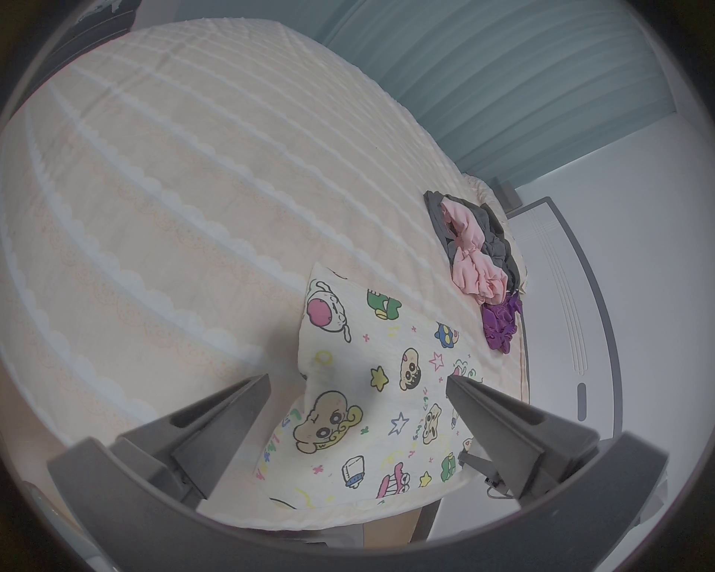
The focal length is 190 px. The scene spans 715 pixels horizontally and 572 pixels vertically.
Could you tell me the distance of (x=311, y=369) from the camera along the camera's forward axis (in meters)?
0.135

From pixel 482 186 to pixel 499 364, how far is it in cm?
104.3

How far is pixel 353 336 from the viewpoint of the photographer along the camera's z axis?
17.0 cm

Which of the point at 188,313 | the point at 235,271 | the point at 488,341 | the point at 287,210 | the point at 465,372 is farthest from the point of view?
the point at 488,341

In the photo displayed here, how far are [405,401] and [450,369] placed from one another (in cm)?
9.8

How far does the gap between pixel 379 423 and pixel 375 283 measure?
0.160 meters

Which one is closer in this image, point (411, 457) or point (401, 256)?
point (411, 457)

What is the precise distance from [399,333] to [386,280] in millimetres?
82

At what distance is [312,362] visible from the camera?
13.8 centimetres

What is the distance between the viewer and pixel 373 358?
0.171m

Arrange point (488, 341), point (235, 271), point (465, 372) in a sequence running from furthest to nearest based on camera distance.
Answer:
1. point (488, 341)
2. point (465, 372)
3. point (235, 271)

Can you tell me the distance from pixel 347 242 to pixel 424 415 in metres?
0.227

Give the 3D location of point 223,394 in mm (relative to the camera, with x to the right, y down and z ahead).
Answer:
(-55, 45, 64)

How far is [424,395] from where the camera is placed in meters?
0.197

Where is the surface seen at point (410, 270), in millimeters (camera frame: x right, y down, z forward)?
(86, -26, 304)

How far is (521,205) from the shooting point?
1.101 m

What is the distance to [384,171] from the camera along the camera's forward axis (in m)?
0.362

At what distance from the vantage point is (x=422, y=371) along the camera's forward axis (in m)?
0.205

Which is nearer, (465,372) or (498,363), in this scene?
(465,372)

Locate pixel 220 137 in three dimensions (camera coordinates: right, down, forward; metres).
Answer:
(-0.164, -0.179, 0.165)

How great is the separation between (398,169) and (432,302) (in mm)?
315

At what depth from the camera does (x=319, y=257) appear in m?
0.205

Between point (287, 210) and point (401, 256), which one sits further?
point (401, 256)
